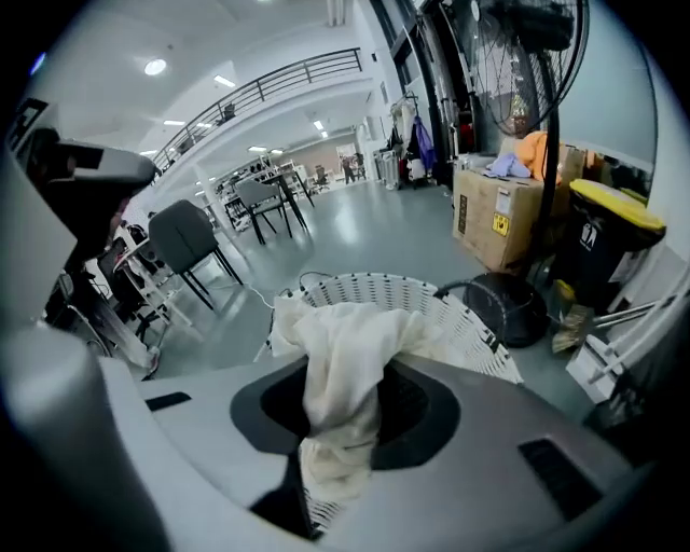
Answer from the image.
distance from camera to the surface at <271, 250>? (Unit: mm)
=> approx. 1805 mm
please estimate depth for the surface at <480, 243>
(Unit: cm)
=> approx. 78.3 cm
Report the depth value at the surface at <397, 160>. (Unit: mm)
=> approx. 2426 mm
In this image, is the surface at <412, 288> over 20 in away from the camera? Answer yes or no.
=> no
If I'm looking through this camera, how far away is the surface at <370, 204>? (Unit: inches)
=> approx. 90.4 in
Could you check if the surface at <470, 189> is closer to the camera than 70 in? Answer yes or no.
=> yes
